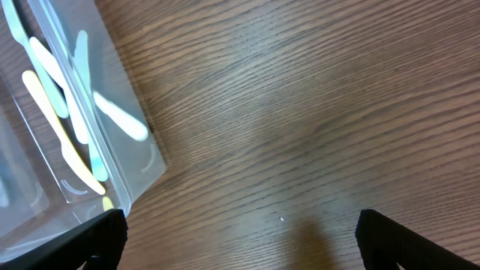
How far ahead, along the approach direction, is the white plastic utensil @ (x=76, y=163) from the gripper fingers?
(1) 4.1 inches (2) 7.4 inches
2
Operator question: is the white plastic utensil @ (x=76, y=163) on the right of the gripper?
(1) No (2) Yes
1
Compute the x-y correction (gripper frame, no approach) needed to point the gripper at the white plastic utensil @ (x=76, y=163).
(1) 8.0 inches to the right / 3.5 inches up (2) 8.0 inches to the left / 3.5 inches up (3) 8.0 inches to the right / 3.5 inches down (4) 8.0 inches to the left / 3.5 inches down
4
